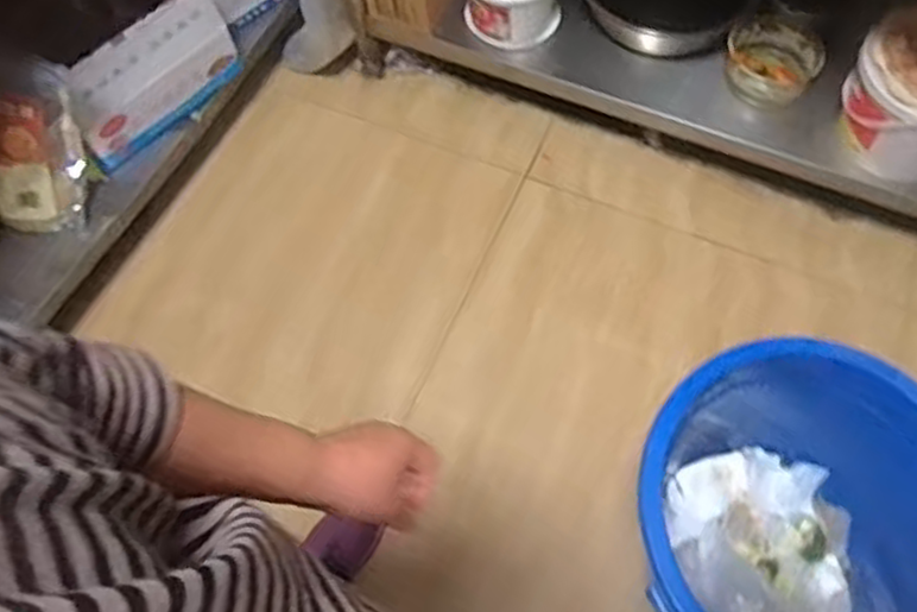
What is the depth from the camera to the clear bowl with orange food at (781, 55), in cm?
167.7
